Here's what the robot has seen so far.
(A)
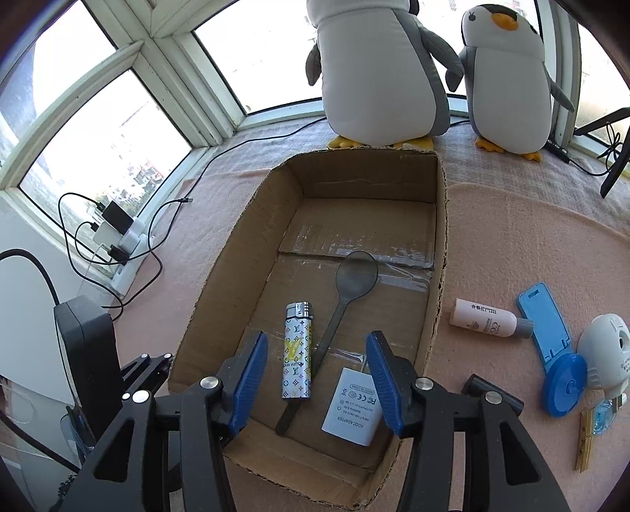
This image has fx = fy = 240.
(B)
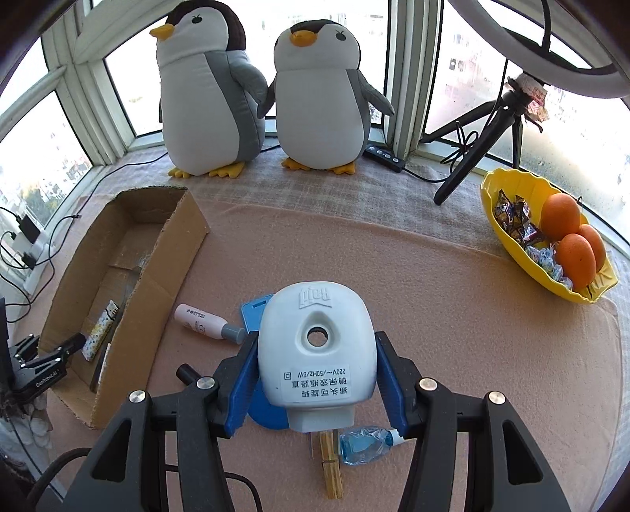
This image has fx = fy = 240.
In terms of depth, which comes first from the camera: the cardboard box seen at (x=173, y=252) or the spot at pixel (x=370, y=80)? The cardboard box seen at (x=173, y=252)
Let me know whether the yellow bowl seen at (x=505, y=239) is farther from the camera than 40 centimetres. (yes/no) No
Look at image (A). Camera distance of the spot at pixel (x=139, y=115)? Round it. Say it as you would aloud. Thirty-five centimetres
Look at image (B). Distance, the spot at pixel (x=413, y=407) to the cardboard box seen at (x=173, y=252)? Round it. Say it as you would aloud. Twenty-three centimetres
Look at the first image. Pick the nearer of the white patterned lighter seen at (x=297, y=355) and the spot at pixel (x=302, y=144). The white patterned lighter seen at (x=297, y=355)
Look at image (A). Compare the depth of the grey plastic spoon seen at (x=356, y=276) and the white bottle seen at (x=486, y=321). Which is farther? The grey plastic spoon
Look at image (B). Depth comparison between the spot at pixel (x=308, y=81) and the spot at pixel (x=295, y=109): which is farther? The spot at pixel (x=295, y=109)
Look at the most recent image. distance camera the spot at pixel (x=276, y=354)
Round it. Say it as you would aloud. Nine centimetres
